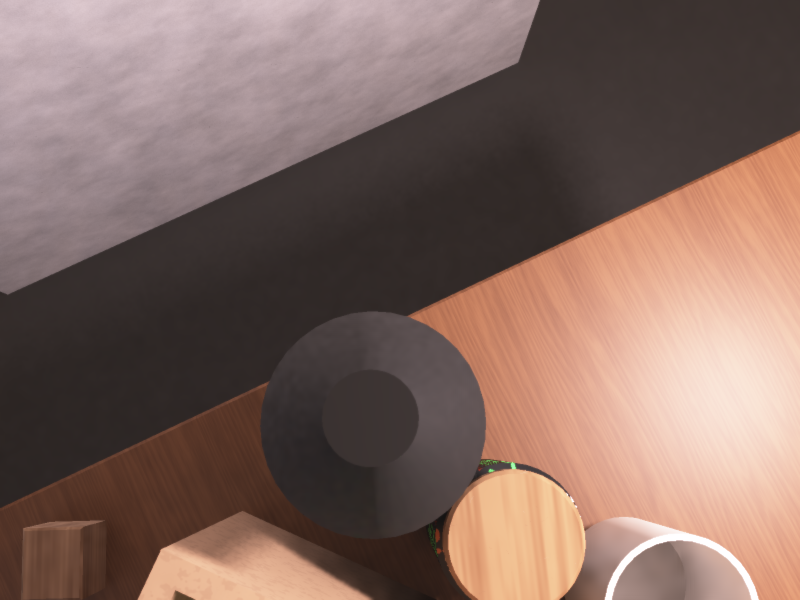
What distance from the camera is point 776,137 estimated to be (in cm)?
128.1

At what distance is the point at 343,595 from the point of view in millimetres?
462

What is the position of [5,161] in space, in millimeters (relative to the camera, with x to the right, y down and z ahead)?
(-357, -125, 879)

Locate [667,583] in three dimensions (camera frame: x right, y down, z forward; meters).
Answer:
(0.163, 0.173, 0.593)

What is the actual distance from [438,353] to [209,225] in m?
0.930

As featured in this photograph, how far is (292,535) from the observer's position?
1.936 ft

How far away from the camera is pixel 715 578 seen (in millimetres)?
536

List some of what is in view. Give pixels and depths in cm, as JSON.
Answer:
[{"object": "jar", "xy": [510, 536], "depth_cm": 45.3}]

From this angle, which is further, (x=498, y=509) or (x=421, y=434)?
(x=498, y=509)

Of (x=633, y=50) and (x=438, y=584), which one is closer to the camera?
(x=438, y=584)

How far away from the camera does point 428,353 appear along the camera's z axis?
36.1 centimetres

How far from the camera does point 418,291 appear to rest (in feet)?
4.080

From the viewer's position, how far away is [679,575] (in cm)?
59.4

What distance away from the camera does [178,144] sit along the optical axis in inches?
40.37

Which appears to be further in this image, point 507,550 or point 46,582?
point 46,582

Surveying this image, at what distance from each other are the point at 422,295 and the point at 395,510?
2.935 ft

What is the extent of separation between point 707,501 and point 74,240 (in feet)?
2.711

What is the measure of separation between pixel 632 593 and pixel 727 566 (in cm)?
10.2
